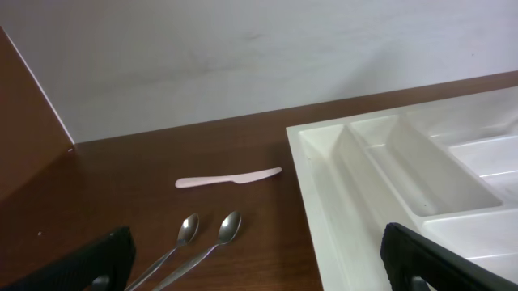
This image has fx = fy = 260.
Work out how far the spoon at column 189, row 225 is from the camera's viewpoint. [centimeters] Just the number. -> 33.2
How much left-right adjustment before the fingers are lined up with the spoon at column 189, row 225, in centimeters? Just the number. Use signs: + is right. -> -8.9
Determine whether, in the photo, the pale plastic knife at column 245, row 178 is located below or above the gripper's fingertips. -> above
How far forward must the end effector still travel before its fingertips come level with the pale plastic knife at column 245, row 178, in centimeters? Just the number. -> 27.6
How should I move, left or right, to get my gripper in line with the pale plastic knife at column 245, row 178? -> left
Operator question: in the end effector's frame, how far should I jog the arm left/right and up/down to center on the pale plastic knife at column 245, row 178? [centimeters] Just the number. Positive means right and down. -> [-2.2, 15.3]
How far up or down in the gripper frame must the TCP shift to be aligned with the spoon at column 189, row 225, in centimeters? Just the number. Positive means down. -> 16.5
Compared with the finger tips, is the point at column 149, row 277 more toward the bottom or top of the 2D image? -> bottom
